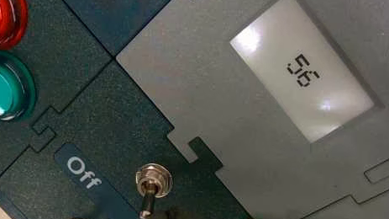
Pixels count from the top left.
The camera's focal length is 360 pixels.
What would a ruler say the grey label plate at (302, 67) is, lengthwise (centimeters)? 5.2 centimetres
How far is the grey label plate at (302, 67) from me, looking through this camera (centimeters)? 13.3 centimetres
